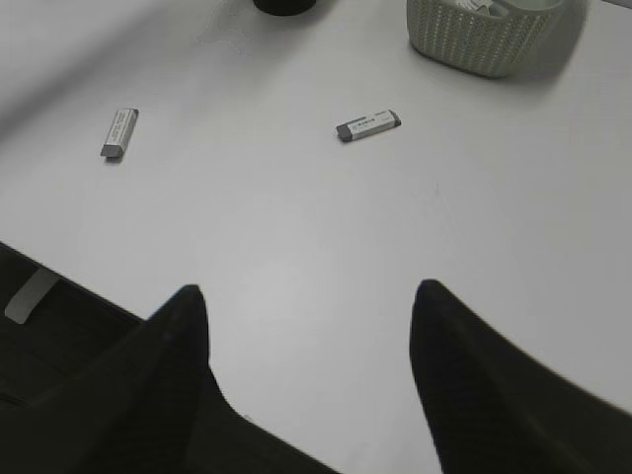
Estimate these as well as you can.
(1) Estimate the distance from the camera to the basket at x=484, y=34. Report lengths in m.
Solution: 0.450 meters
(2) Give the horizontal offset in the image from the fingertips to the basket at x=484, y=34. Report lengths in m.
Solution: right by 0.165 meters
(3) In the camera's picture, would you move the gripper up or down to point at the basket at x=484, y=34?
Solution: up
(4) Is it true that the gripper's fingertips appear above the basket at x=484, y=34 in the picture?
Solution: no
